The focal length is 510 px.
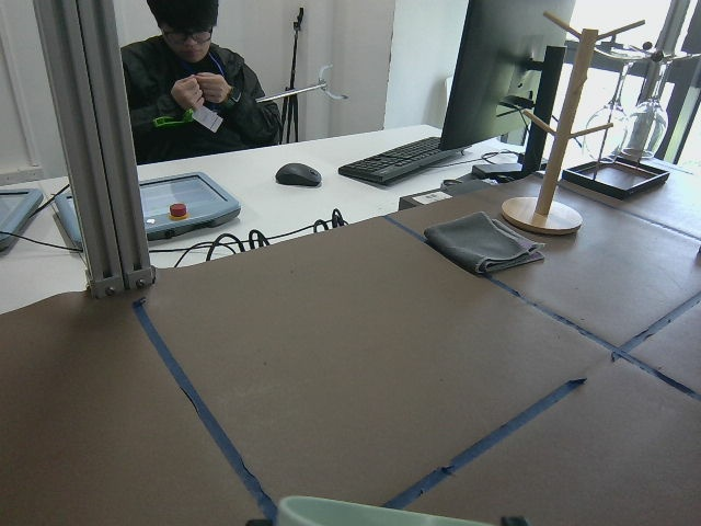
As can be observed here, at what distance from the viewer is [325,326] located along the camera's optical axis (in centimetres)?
54.7

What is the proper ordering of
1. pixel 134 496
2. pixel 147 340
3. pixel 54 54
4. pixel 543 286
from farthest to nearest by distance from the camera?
pixel 543 286, pixel 147 340, pixel 54 54, pixel 134 496

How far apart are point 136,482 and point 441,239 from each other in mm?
487

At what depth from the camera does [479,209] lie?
84.9 cm

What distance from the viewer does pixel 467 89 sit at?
38.14 inches

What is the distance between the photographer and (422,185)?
122.1 cm

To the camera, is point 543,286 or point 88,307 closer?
point 88,307

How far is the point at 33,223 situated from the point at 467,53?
85.2cm

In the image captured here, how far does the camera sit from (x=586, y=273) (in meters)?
0.69

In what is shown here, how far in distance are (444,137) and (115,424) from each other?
79.1 cm

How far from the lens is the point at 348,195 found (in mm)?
1151

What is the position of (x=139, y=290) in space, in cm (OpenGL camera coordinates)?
(-24.0, -2.8, -57.9)

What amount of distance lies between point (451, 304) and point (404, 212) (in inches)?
10.31

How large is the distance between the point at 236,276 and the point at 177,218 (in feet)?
1.18

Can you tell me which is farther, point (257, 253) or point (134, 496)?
point (257, 253)

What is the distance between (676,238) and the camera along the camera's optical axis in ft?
2.63

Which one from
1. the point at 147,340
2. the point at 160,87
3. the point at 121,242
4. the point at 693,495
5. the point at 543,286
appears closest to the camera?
the point at 693,495

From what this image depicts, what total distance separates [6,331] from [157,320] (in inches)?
5.65

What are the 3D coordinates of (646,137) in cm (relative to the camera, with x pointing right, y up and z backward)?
(62.2, 27.0, -106.8)

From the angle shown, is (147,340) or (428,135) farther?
(428,135)

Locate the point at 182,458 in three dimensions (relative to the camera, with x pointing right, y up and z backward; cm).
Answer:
(-12.9, -14.7, -38.9)

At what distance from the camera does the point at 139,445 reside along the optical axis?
398 mm

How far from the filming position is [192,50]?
5.114 ft
